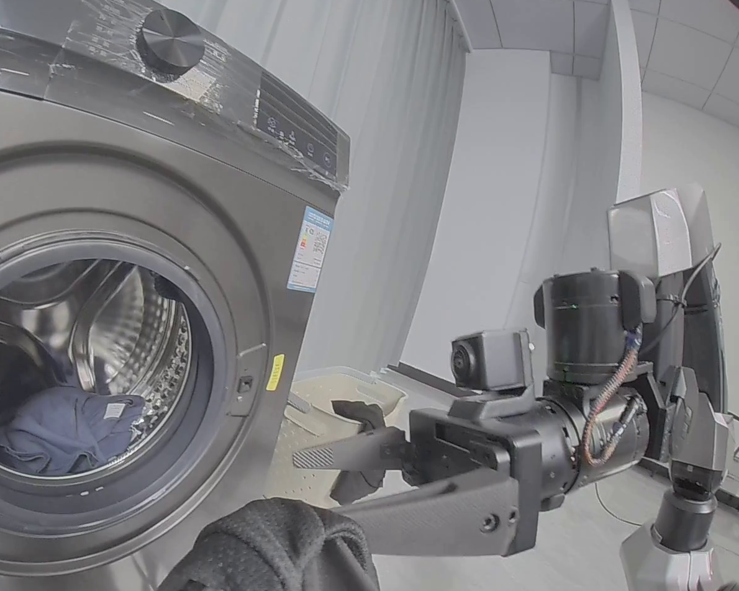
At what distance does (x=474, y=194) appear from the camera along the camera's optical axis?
256.0cm

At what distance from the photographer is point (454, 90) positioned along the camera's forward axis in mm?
2438

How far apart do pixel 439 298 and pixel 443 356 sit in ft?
1.49

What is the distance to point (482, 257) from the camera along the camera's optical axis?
99.44 inches

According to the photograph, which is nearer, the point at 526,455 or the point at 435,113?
the point at 526,455

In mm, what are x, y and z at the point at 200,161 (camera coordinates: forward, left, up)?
(264, 149, 131)

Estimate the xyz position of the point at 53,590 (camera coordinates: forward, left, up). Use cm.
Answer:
(15.6, 34.7, -34.8)

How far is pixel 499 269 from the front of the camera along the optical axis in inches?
97.76

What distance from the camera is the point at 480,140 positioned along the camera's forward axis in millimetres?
2562

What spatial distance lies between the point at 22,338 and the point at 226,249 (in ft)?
1.27

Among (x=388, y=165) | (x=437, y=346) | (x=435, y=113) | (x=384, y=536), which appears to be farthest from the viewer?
(x=437, y=346)

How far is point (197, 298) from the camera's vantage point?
0.30 meters

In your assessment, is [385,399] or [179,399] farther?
[385,399]

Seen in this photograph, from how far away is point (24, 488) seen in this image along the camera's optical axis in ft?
0.59

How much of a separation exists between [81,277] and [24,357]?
0.553 feet

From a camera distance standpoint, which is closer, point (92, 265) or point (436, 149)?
point (92, 265)

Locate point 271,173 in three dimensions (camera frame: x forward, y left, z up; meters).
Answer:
(0.344, 0.104, 0.140)

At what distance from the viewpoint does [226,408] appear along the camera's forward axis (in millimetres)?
374

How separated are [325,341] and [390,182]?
932 mm

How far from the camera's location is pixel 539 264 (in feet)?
7.98

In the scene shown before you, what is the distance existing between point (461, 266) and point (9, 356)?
2.63m

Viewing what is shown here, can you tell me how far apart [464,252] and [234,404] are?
241.8 centimetres

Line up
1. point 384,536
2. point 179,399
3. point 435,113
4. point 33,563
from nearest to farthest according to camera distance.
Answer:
point 384,536, point 33,563, point 179,399, point 435,113
